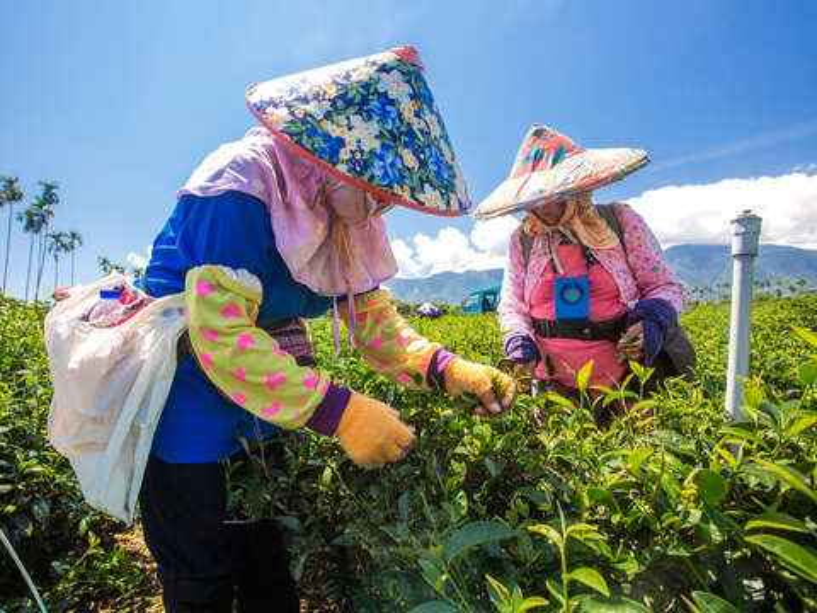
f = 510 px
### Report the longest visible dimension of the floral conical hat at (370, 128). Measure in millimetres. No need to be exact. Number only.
369

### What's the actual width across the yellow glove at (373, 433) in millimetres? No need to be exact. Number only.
109

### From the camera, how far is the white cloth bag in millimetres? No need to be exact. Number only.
794

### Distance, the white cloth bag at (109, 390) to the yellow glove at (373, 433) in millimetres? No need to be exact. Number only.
422

